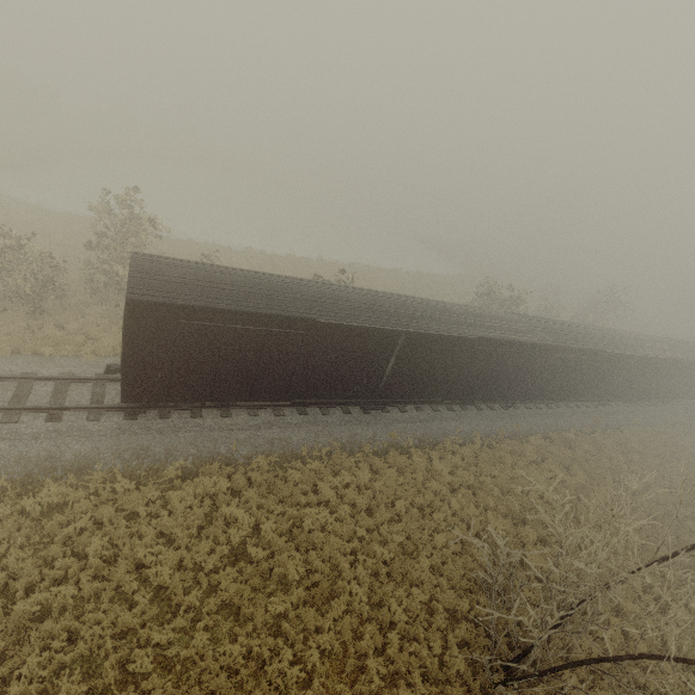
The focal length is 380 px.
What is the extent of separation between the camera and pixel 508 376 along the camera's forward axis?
62.9 ft

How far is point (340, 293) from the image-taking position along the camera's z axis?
14922mm

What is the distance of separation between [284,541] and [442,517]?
589 centimetres

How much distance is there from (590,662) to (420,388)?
10631 mm

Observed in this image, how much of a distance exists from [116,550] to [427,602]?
878cm

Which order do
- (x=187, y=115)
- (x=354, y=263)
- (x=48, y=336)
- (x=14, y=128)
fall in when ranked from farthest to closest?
(x=187, y=115)
(x=14, y=128)
(x=354, y=263)
(x=48, y=336)

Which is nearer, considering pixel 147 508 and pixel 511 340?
pixel 147 508

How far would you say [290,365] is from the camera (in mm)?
13618

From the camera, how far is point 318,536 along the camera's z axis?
11947mm

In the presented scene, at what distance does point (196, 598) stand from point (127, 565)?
192 cm

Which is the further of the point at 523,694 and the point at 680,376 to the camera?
the point at 680,376

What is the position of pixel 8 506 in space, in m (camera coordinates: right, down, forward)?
(-8.65, 4.07, 9.88)

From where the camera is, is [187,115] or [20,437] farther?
[187,115]

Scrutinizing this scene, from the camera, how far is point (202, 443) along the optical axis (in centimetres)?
1325

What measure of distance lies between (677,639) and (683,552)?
10067 mm

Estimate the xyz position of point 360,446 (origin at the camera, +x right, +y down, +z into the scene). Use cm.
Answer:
(56, 412, 1586)

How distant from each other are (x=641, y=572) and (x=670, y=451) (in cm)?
2492

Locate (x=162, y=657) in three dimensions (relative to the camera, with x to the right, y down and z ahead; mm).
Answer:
(-4103, 6867, 8522)

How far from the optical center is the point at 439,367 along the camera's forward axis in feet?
55.1

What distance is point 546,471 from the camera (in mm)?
18441

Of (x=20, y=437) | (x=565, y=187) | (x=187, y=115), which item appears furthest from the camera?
(x=565, y=187)
